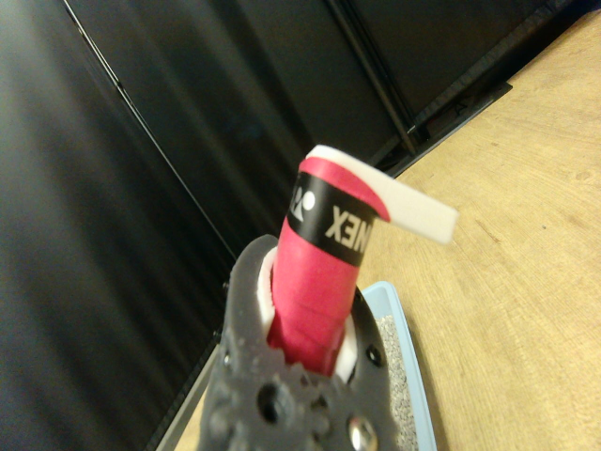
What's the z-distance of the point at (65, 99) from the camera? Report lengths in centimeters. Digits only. 60.1
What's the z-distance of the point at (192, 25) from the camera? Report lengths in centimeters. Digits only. 60.1
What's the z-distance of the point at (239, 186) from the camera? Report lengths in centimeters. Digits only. 71.1
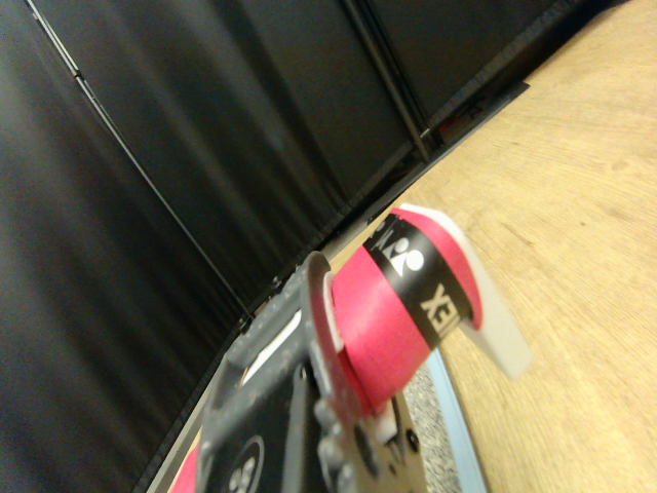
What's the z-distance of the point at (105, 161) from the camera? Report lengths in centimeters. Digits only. 60.7
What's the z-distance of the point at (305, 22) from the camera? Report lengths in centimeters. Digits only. 56.9
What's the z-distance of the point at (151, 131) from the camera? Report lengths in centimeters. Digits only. 61.3
